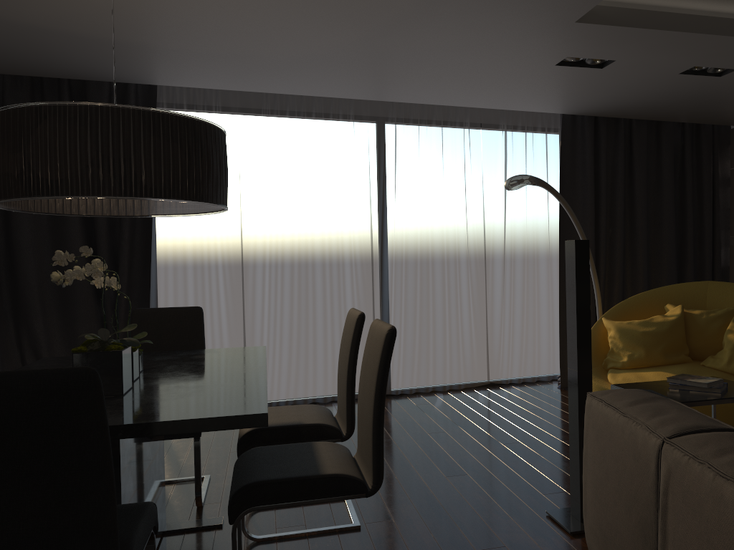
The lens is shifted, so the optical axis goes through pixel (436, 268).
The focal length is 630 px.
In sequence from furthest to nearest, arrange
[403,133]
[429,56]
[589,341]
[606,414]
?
[403,133] → [429,56] → [589,341] → [606,414]

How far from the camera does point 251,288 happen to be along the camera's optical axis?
17.1ft

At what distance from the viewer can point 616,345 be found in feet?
14.7

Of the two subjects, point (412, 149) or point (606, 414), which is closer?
point (606, 414)

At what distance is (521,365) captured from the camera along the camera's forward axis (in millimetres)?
6047

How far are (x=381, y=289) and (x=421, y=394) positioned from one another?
1.02 metres

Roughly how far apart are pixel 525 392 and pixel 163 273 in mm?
3212

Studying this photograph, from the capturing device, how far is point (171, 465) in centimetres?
379

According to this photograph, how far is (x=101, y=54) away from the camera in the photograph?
3.85 meters

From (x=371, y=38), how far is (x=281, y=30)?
20.2 inches

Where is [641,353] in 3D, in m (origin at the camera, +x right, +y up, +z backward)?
(1.40, -0.58, -4.31)

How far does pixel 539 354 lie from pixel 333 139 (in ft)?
9.26

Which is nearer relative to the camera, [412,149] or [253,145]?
[253,145]

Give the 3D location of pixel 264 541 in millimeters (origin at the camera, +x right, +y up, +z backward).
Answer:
(-740, -1169, -2706)

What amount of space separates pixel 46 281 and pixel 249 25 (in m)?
2.54

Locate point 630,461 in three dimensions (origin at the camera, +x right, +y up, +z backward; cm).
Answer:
(62, -62, -201)

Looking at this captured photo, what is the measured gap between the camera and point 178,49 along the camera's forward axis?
3.80m

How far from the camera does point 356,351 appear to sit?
111 inches

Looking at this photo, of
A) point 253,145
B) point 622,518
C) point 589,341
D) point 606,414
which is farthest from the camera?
point 253,145

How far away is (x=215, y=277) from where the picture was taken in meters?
5.05

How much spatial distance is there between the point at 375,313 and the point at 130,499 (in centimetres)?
346

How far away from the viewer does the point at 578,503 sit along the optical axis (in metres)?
2.81

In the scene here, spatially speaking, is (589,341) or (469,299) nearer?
(589,341)
